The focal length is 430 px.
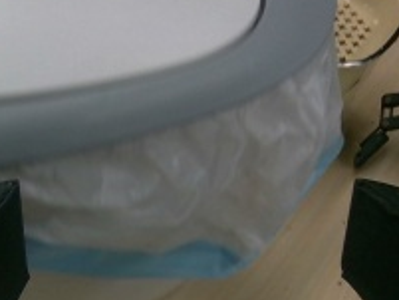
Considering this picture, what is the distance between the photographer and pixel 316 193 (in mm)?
417

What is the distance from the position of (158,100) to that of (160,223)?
46 millimetres

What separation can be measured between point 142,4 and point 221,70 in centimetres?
3.8

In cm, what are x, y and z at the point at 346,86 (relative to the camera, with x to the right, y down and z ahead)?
(11.6, -5.0, 36.8)

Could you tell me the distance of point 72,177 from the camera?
12.4cm

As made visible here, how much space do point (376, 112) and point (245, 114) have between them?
38.9 centimetres

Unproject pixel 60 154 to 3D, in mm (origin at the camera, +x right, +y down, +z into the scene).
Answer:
(-39, 1, 116)

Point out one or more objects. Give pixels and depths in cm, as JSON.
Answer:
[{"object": "lid", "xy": [18, 18], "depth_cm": 13.7}, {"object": "bag", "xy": [167, 197], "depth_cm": 14.3}]

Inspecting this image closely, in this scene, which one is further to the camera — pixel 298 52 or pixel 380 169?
pixel 380 169

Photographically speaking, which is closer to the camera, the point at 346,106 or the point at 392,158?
the point at 392,158

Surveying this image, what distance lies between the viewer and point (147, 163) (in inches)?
5.22

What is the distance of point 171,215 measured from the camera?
148mm

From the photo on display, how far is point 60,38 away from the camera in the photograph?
13.4cm

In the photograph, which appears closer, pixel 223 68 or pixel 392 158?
pixel 223 68

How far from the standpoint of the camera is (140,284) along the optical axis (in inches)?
12.06

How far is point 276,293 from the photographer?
0.353 meters

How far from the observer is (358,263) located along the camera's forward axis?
96mm

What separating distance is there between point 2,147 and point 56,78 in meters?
0.027
